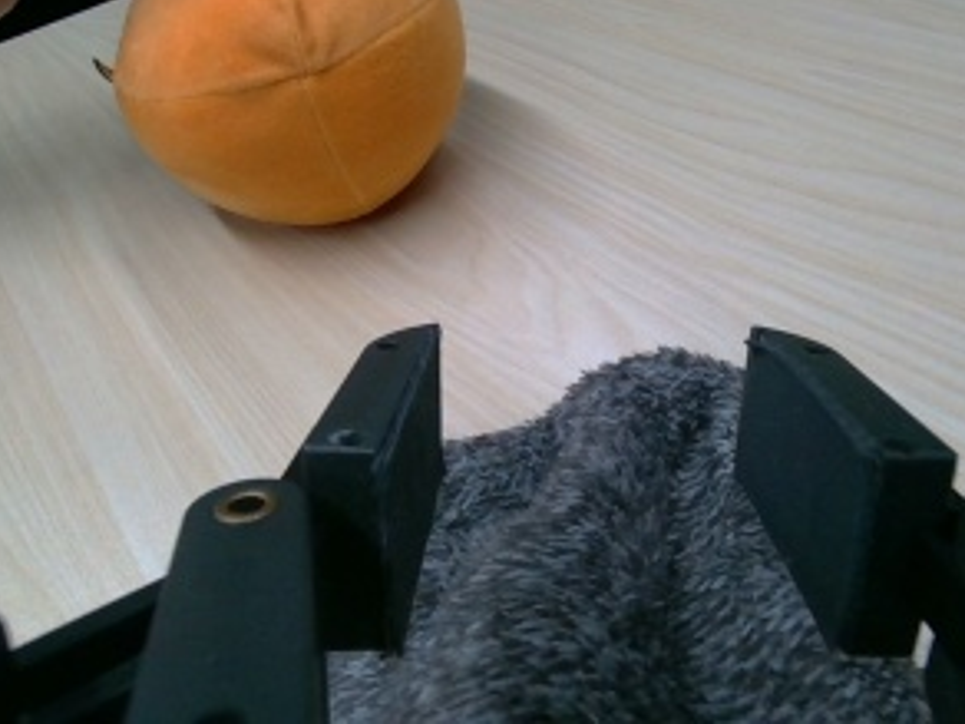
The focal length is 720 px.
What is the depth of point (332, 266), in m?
0.270
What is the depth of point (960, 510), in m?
0.068
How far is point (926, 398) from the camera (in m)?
0.189
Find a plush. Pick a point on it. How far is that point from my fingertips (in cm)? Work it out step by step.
Where the fingertips would meet: pixel (578, 369), depth ≈ 11.2 cm
Plush: pixel (285, 74), depth ≈ 22.0 cm
Ahead = object depth - fingertip depth = 22.0 - 11.2 = 10.8 cm
Right of the fingertips ≈ -8.1 cm
Down from the fingertips ≈ -8.4 cm
Total distance = sqrt(ahead^2 + right^2 + down^2) = sqrt(10.8^2 + (-8.1)^2 + (-8.4)^2) = 15.9 cm
